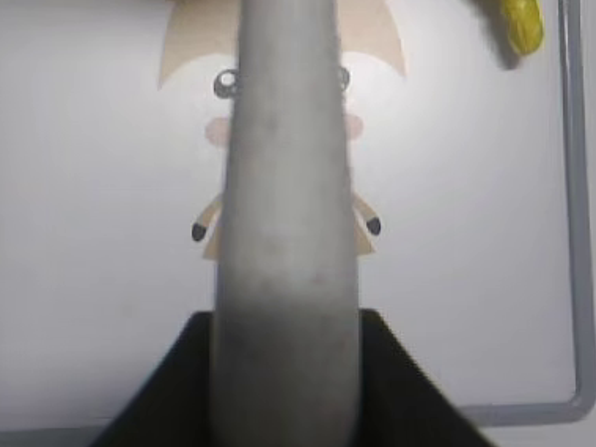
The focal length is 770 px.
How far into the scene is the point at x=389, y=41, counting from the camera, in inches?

10.8 in

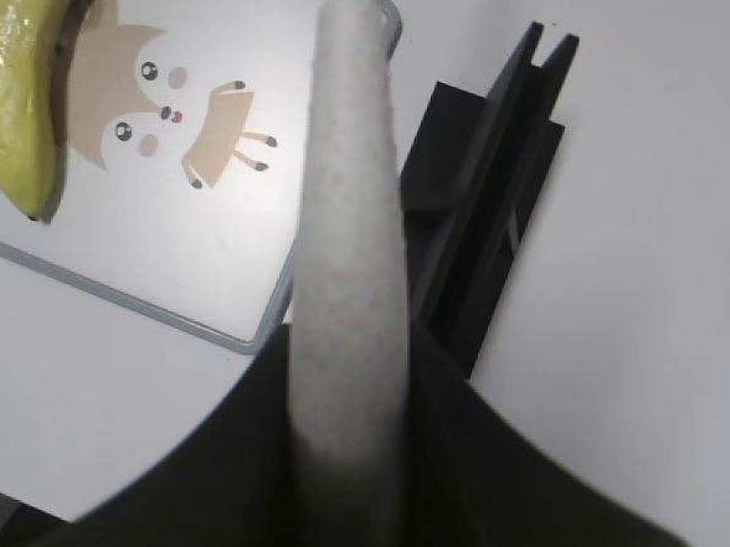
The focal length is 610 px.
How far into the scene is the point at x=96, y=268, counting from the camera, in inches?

13.9 in

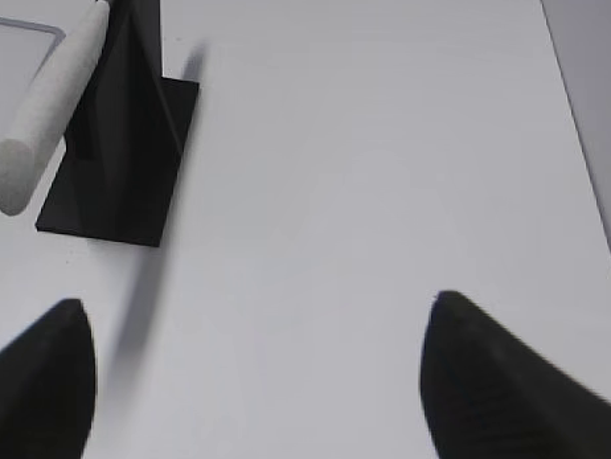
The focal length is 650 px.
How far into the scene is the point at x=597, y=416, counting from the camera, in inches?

3.2 in

